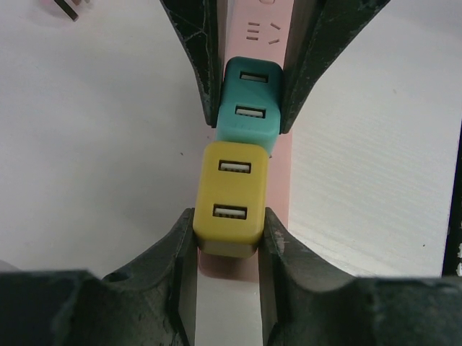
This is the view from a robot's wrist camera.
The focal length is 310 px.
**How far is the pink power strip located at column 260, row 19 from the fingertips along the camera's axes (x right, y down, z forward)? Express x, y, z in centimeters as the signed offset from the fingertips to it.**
[1.9, -12.0, 5.5]

